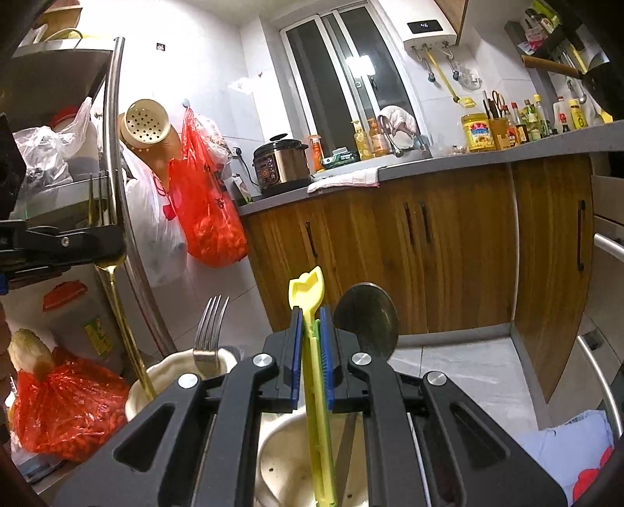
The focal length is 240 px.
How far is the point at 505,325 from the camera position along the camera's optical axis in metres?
0.746

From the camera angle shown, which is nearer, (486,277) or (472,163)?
(472,163)

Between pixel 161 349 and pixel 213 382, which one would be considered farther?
pixel 161 349

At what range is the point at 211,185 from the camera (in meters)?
0.826

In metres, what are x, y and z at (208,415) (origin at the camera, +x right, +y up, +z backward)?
(-0.034, -0.053, -0.062)

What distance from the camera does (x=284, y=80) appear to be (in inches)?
52.52

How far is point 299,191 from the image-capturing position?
3.051ft

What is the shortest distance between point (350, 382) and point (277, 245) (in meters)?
1.017

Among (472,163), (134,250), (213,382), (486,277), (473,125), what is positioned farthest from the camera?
(473,125)

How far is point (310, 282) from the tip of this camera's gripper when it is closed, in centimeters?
2.3

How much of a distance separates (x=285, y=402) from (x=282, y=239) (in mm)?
1002

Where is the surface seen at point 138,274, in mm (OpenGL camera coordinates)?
(-313, -35, -359)

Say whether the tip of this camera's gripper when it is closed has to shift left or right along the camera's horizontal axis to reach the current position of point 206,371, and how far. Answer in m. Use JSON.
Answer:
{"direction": "left", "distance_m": 0.071}

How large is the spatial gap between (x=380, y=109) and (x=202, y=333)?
1641 millimetres

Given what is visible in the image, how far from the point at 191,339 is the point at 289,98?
153.0cm

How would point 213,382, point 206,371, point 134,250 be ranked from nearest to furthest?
point 213,382 < point 206,371 < point 134,250

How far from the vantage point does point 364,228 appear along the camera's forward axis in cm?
89.4

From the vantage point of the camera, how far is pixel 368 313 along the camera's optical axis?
123 mm

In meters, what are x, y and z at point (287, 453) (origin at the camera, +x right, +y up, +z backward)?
(-0.013, -0.118, -0.107)

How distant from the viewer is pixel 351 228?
91.4cm

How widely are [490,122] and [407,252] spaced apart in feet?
2.761

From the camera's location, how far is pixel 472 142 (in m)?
0.890

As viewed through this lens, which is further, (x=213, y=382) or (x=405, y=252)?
(x=405, y=252)

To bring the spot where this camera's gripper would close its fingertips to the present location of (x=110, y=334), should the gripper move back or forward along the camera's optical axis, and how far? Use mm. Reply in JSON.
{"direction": "forward", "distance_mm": 366}

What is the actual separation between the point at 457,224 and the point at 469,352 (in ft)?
1.824

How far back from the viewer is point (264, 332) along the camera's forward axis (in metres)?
1.200

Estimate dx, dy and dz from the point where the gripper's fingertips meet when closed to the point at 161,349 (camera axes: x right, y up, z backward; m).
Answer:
(-0.292, -0.147, -0.252)
